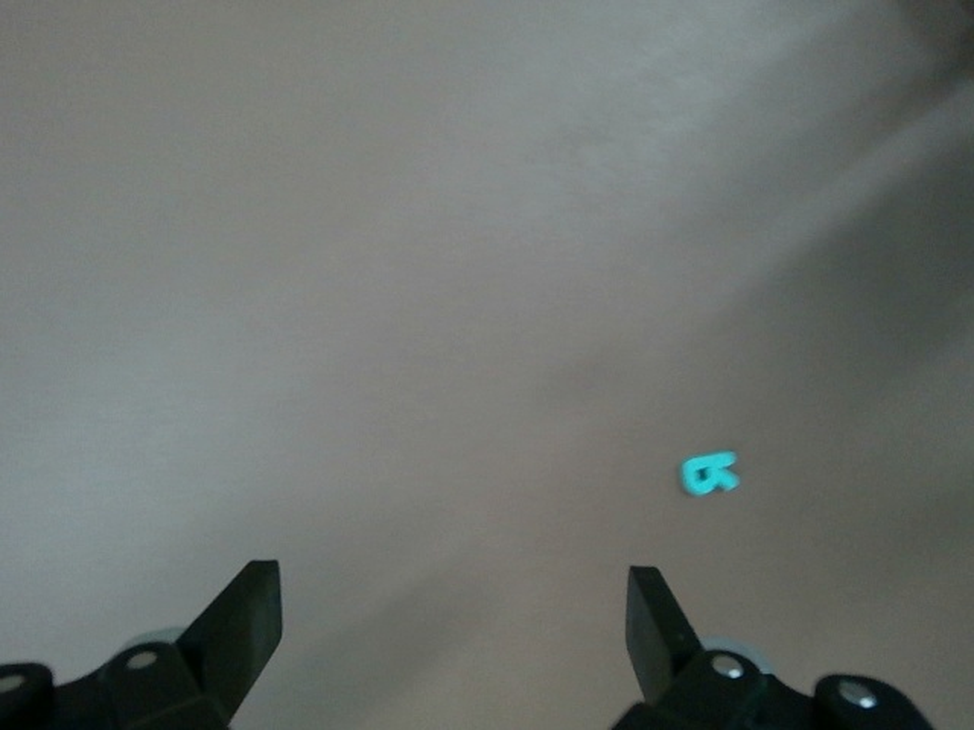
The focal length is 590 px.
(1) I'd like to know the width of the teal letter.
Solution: about 3.6 centimetres
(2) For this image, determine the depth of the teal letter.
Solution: about 39.9 centimetres
